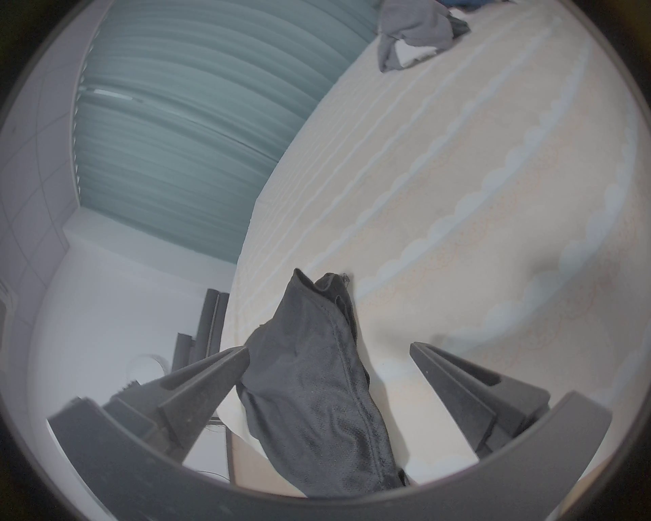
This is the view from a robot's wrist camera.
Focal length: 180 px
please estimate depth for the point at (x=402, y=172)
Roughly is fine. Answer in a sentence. Along the camera's viewing axis, the point at (x=402, y=172) is 166 mm out.
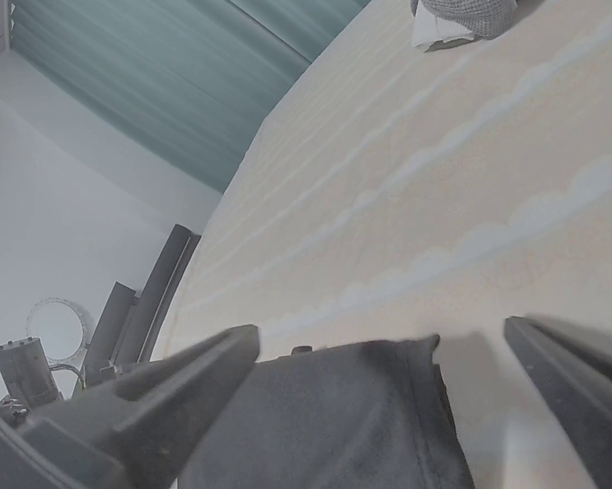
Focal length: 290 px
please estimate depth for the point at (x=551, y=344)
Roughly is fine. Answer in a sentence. Along the camera's viewing axis, the point at (x=551, y=344) is 63 mm out.
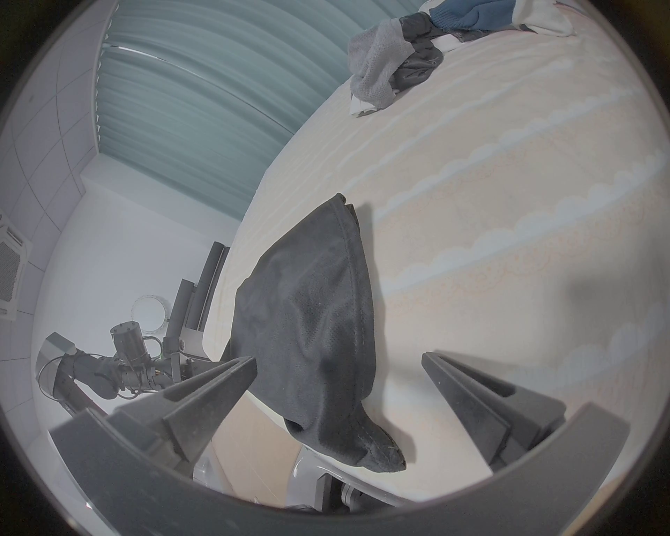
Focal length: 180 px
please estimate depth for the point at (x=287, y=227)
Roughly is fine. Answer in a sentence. Along the camera's viewing axis, the point at (x=287, y=227) is 355 mm out.
